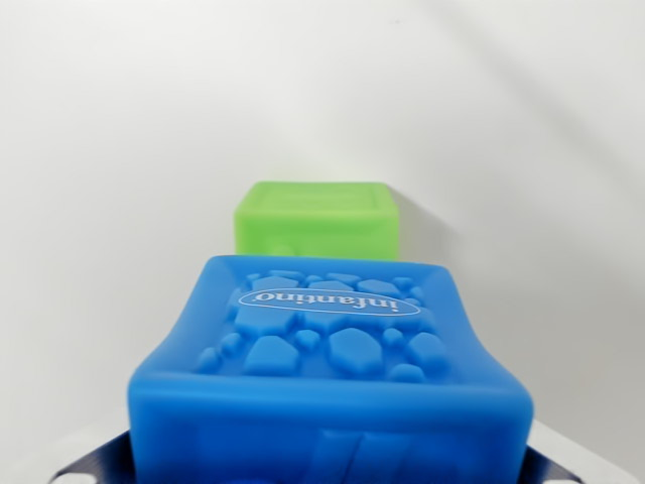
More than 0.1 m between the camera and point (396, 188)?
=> Yes.
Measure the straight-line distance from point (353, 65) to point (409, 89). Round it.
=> 0.02 m or so.
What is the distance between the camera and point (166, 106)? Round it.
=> The camera is 0.20 m from point (166, 106).
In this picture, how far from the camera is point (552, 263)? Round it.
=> The depth is 0.21 m.
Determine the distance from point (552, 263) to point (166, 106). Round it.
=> ~0.17 m
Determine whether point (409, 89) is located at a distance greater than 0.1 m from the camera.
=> Yes.
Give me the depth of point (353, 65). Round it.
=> About 0.19 m.
